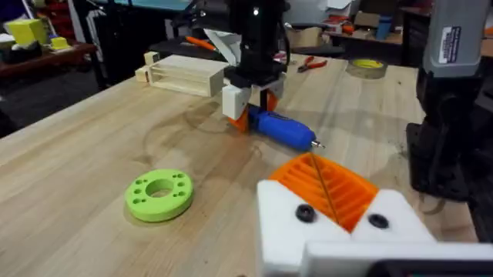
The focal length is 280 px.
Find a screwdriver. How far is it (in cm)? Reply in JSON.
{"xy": [286, 130], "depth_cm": 47.5}
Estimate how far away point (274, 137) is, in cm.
49.5
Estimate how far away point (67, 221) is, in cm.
36.0
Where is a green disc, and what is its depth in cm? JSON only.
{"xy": [159, 191], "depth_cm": 39.9}
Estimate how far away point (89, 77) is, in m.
3.14
